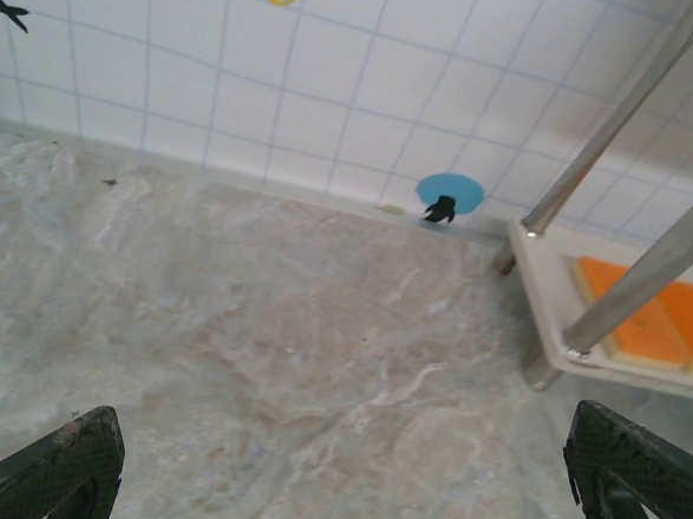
In this image, the depth of the spot at pixel (309, 391) is roughly 376 mm.
In this image, the depth of the spot at pixel (86, 300) is roughly 375 mm.
In this image, the depth of the spot at pixel (302, 508) is roughly 312 mm.
In this image, the depth of the spot at pixel (116, 392) is roughly 331 mm.
In this image, the depth of the spot at pixel (515, 399) is roughly 430 mm.
